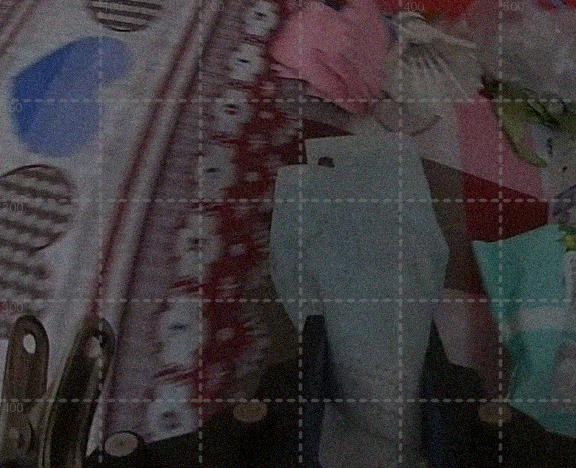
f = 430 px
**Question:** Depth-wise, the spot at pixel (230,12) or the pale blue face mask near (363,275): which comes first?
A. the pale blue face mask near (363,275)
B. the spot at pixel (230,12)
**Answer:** A

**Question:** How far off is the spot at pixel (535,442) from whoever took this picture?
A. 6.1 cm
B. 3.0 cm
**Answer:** A

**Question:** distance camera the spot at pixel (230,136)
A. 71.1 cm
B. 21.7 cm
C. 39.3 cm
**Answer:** B

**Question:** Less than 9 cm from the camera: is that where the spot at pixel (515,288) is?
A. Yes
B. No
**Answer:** B

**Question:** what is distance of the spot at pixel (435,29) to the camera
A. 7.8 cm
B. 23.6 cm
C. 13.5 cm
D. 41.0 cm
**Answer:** B

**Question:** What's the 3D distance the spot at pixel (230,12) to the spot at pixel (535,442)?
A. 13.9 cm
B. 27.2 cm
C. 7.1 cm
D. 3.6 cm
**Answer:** B

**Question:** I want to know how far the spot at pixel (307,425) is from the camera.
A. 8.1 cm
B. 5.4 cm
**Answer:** A

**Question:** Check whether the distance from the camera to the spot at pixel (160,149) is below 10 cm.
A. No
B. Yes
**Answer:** A

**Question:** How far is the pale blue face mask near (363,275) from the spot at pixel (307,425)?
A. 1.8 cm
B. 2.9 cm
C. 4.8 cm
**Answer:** C

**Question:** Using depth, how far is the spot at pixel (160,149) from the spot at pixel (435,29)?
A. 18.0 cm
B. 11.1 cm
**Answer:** A

